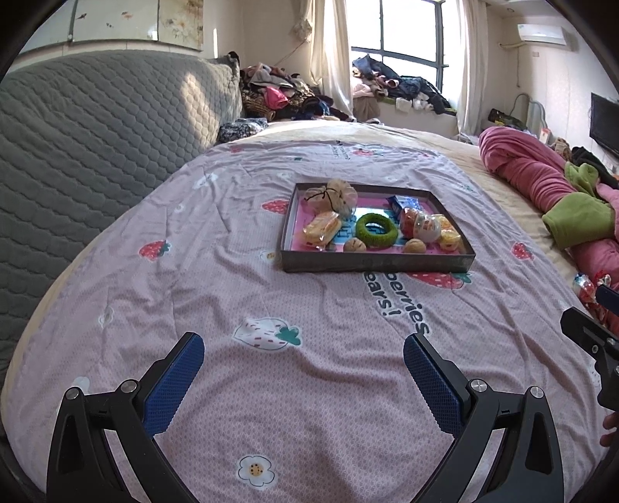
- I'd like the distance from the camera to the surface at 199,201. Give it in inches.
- 19.2 in
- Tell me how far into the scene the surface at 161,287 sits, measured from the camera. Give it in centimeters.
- 29.4 cm
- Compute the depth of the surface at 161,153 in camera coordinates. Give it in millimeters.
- 670 mm
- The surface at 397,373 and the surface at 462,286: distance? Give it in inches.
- 7.1 in
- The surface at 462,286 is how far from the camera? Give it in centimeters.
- 29.3 cm
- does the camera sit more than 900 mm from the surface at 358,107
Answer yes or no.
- yes
